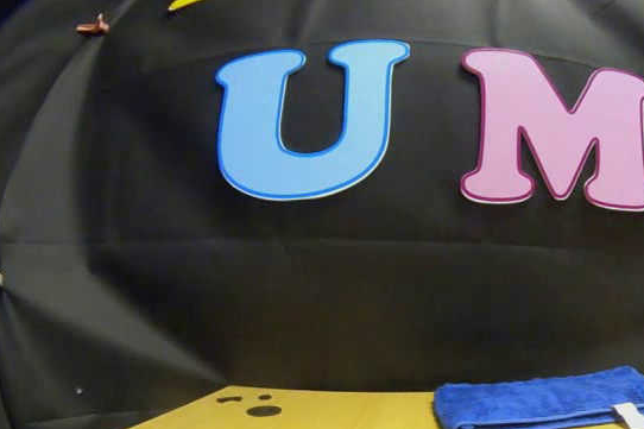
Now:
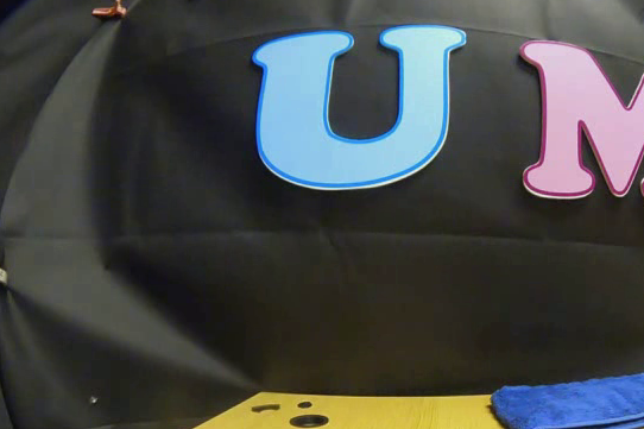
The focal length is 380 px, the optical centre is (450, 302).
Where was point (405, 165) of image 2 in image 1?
[349, 176]
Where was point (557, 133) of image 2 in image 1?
[496, 140]
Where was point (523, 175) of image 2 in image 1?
[461, 181]
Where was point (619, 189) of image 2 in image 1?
[560, 193]
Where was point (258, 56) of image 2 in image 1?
[220, 75]
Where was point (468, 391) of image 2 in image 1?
[415, 388]
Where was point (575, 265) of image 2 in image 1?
[516, 268]
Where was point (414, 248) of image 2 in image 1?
[359, 254]
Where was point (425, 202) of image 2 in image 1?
[370, 210]
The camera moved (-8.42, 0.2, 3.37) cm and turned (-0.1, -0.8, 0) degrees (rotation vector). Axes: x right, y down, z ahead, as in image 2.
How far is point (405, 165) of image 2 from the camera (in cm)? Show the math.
Same point in image 1: (349, 176)
Lens distortion: too large to triangulate
Depth by eye ≈ 52.2 cm
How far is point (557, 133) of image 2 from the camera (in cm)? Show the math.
Same point in image 1: (496, 140)
Lens distortion: too large to triangulate
Depth by eye ≈ 52.8 cm
